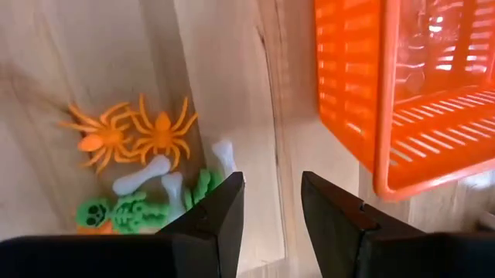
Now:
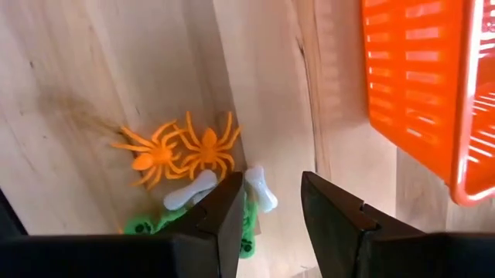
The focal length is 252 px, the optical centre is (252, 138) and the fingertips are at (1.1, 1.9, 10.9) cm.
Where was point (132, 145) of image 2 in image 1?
[80, 125]
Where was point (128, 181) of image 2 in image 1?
[75, 162]
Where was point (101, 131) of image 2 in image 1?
[46, 108]
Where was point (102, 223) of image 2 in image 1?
[47, 205]
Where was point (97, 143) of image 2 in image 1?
[41, 120]
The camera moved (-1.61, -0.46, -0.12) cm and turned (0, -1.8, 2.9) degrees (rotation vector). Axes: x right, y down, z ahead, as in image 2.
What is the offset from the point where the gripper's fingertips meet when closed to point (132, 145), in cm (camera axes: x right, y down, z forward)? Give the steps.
In image 1: (80, 125)
Lens distortion: small
Corrected for the turn = (80, 125) rotated by (0, 1.8, -2.9) degrees = (91, 134)
Shift in x = 91 - 132 = -41 px
Pixels from centre = 91 - 252 = -161 px
Depth = (focal length · move right - pixels from centre · move ahead) / shift = (252 · (-1.61) - (-161) · (-0.12)) / (-41) = (-405.72 - 19.32) / (-41) = -425.04 / (-41) = 10.4 cm
Right of the camera = (x - centre x) · depth / focal length = (132 - 252) · 10.4 / 252 = -5.0 cm
Down from the camera = (y - centre y) · depth / focal length = (145 - 138) · 10.4 / 252 = 0.3 cm
Offset = (right, down, depth) - fingertips = (-5.0, 0.3, 10.4) - (1.1, 1.9, 10.9) = (-6.1, -1.6, -0.5) cm
Between the fingers? no
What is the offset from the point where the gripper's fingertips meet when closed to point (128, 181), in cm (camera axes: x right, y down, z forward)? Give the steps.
In image 1: (75, 162)
Lens distortion: small
Corrected for the turn = (75, 162) rotated by (0, 1.8, -2.9) degrees = (88, 170)
Shift in x = 88 - 128 = -40 px
Pixels from centre = 88 - 252 = -164 px
Depth = (focal length · move right - pixels from centre · move ahead) / shift = (252 · (-1.61) - (-164) · (-0.12)) / (-40) = (-405.72 - 19.68) / (-40) = -425.4 / (-40) = 10.6 cm
Right of the camera = (x - centre x) · depth / focal length = (128 - 252) · 10.6 / 252 = -5.2 cm
Down from the camera = (y - centre y) · depth / focal length = (181 - 138) · 10.6 / 252 = 1.8 cm
Offset = (right, down, depth) - fingertips = (-5.2, 1.8, 10.6) - (1.1, 1.9, 10.9) = (-6.3, -0.1, -0.3) cm
Between the fingers? no
